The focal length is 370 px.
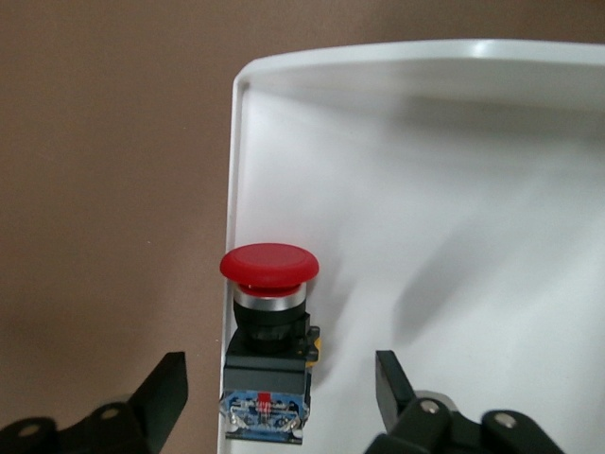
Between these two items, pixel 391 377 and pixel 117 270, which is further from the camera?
pixel 117 270

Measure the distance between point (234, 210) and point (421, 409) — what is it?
0.116 meters

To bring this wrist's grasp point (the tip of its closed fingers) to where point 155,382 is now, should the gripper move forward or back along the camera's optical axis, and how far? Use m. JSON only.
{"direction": "back", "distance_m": 0.038}

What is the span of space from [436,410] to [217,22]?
294 millimetres

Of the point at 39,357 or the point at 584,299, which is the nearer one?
the point at 584,299

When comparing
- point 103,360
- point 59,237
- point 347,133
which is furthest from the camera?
point 103,360

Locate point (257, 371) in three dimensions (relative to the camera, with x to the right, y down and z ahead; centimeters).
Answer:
(-1.9, 5.6, 14.4)

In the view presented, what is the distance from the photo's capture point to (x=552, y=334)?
18.1 centimetres

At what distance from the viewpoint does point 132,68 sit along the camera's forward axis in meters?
0.291

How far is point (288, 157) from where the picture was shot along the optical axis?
0.172 m

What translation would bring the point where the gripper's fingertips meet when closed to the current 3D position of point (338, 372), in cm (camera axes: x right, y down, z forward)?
(2.9, 1.9, 3.5)

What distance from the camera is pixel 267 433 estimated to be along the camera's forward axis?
147 millimetres

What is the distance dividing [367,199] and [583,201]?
98mm

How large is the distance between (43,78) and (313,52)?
293mm

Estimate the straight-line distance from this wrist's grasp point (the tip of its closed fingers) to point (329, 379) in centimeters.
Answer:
4.9

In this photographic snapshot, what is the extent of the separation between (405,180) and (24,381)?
16.21 inches

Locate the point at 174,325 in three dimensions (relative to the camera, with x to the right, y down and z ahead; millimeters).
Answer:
(-121, 90, 339)

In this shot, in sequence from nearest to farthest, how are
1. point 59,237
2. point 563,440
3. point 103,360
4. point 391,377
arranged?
1. point 391,377
2. point 563,440
3. point 59,237
4. point 103,360

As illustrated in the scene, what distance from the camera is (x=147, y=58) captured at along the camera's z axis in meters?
0.289

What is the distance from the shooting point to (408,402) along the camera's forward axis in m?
0.114

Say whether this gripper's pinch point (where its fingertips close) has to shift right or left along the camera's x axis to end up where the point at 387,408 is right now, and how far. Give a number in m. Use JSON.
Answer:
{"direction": "right", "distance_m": 0.040}

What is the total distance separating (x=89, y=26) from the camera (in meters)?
0.286

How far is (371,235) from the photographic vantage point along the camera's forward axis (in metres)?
0.179

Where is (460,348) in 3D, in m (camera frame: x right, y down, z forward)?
(0.082, 0.063, 0.190)

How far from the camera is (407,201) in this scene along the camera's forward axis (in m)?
0.173

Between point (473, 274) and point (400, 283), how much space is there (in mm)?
35

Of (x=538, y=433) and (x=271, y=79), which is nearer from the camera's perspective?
(x=538, y=433)
